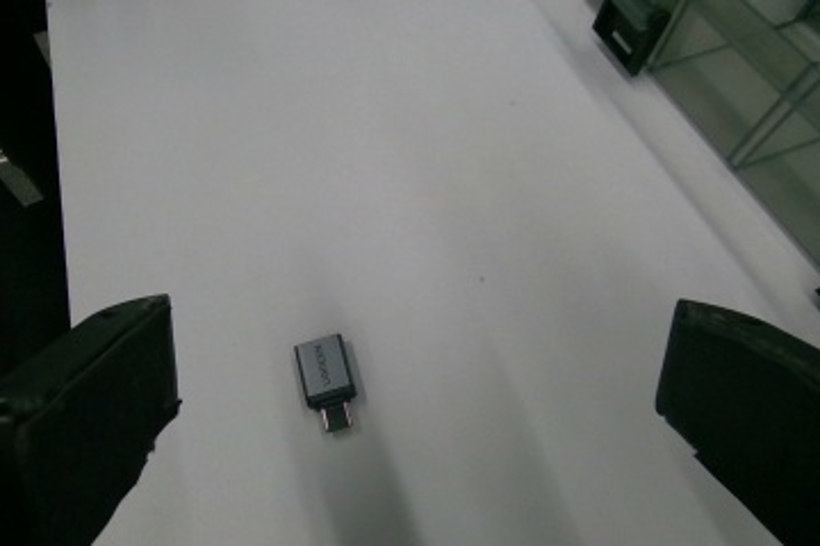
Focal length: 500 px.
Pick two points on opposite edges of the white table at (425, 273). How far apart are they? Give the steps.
True size: about 24.0 cm
Opposite edges: (69, 273), (816, 273)
Apparent size = 816 - 69 = 747 px
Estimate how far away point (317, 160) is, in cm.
18.3
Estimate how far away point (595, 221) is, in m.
0.161
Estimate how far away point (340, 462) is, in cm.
13.8
